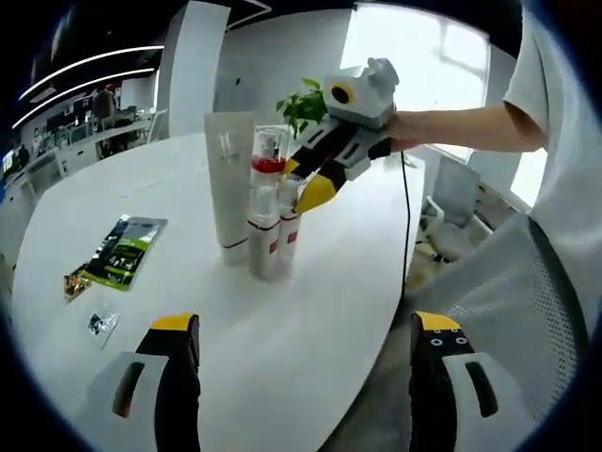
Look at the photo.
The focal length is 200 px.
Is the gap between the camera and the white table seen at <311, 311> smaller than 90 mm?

no

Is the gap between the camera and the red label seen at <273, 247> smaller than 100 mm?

no

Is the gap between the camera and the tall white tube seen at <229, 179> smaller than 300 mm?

yes

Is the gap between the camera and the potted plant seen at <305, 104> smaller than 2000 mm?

yes

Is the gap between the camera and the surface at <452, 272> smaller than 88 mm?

no

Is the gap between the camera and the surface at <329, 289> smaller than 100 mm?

no

